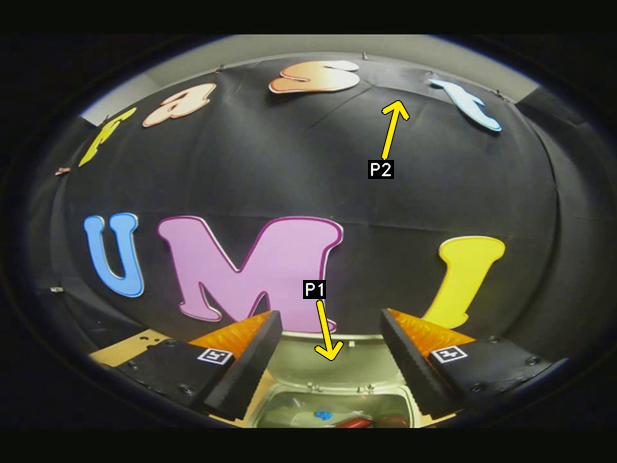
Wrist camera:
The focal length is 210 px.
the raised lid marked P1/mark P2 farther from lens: Mark P2.
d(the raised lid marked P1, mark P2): 453 millimetres.
